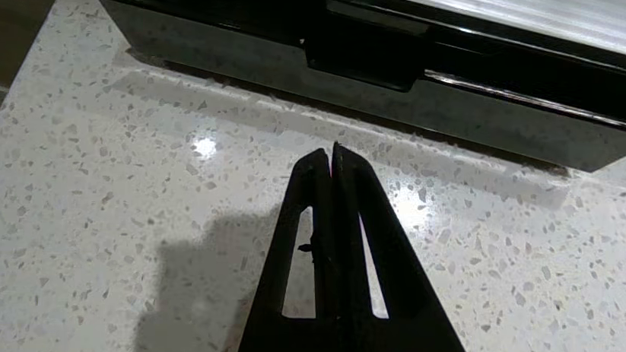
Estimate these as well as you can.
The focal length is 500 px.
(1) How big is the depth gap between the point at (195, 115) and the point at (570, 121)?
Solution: 5 cm.
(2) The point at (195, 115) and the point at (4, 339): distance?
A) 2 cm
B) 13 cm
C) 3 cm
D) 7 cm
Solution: B
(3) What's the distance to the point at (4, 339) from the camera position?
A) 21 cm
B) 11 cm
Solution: A
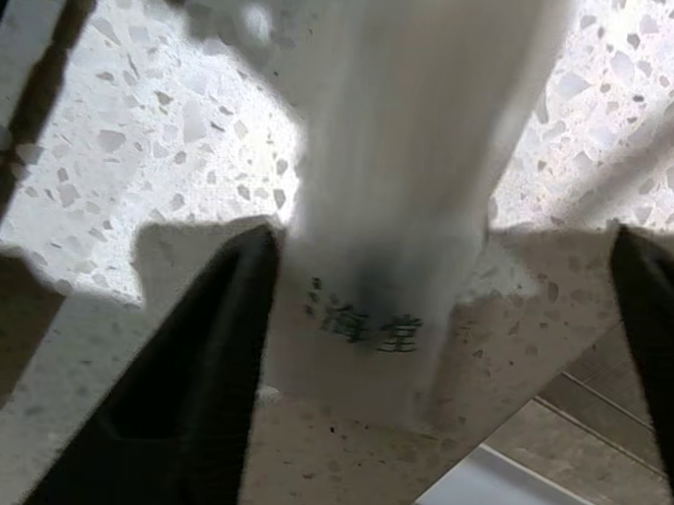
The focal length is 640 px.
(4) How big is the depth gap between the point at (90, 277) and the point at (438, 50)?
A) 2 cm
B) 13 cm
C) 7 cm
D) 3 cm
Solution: D
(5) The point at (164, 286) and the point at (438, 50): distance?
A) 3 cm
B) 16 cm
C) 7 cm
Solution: C
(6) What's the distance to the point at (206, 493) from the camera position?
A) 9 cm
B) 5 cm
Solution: A
